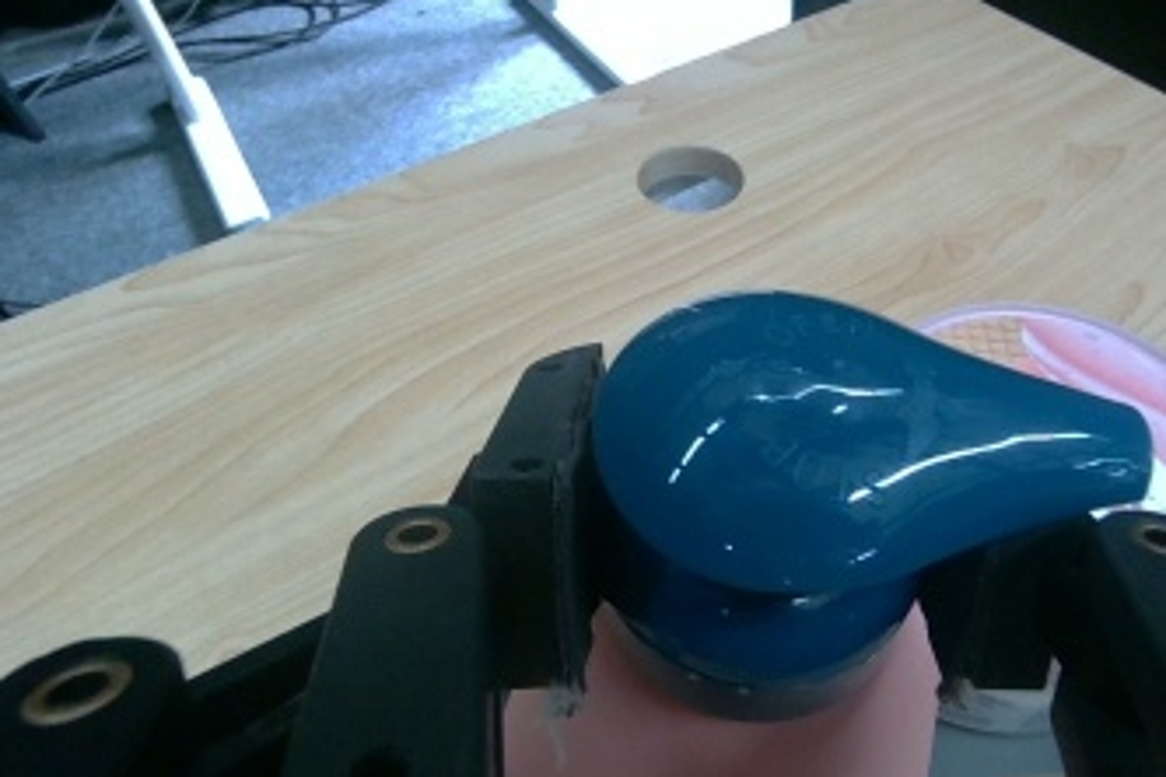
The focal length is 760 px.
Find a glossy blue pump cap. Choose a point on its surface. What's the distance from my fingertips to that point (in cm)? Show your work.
Where the fingertips would meet: at (740, 436), depth ≈ 11.4 cm
Glossy blue pump cap: at (821, 453), depth ≈ 7.2 cm
Forward = object depth - fingertip depth = 7.2 - 11.4 = -4.2 cm
Right of the fingertips ≈ 0.4 cm
Down from the fingertips ≈ -0.1 cm
Distance = √(forward² + right² + down²) = √((-4.2)² + 0.4² + (-0.1)²) = 4.2 cm
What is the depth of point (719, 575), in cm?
7.1
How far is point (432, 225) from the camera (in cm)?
33.6
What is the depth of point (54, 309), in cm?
30.4
